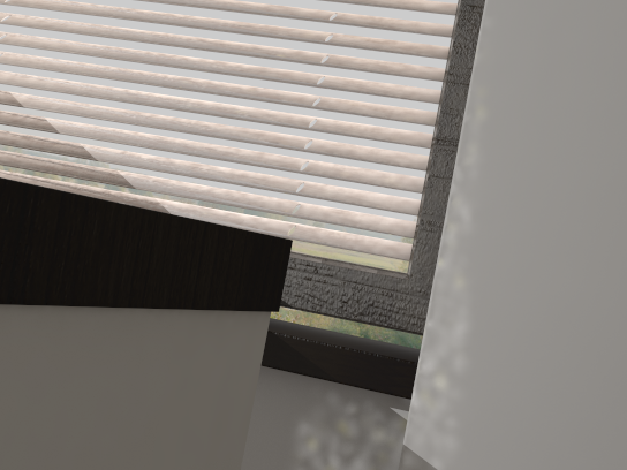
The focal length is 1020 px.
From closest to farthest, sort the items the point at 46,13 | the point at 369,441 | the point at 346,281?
the point at 369,441, the point at 346,281, the point at 46,13

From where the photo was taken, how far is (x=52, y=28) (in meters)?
1.81

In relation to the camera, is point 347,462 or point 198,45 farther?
point 198,45

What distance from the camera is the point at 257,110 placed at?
168 cm

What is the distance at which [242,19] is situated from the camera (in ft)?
36.8

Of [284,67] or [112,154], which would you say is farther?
[284,67]

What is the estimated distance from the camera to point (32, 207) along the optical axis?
46cm

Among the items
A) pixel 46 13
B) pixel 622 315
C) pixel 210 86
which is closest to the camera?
pixel 622 315

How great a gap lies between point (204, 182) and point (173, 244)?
10647mm

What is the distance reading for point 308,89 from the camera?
1169 centimetres

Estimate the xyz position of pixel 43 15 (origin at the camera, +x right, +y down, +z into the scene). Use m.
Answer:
(-2.63, -2.15, 10.18)

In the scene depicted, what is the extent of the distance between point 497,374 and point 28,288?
0.82 meters

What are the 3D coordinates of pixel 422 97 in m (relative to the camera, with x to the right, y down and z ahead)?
(0.17, -0.21, 1.57)

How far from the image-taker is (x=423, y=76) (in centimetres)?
157

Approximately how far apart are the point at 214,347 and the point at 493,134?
651 mm

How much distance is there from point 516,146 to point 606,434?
1.15 feet

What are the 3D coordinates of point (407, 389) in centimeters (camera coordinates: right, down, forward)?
(12, 20, 129)

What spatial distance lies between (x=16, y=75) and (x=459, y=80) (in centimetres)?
81

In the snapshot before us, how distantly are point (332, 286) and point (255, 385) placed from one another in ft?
2.69

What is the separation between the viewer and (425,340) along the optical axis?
123 centimetres

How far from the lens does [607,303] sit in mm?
1160

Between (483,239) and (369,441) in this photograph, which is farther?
(369,441)

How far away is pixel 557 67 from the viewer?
1.20 metres
